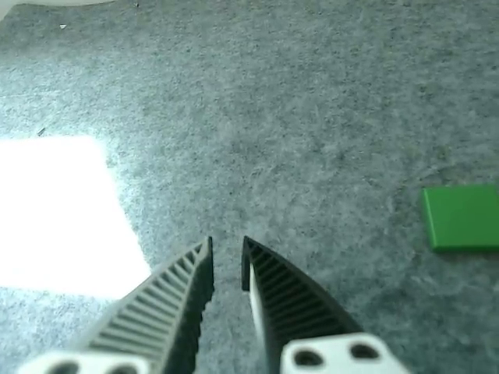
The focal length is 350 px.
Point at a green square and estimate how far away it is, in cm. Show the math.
Position in the image: (461, 217)
Edge pixels: (460, 185), (461, 251)
Size in pixels = sqrt((461 - 460)^2 + (251 - 185)^2) = 66 px
Actual size: about 3.3 cm
Distance = focal length * actual size / size in pixels = 350 * 3.3 / 66 = 17.5 cm
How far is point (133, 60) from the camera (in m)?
0.306
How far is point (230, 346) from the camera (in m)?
0.174
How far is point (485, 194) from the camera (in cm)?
17.3
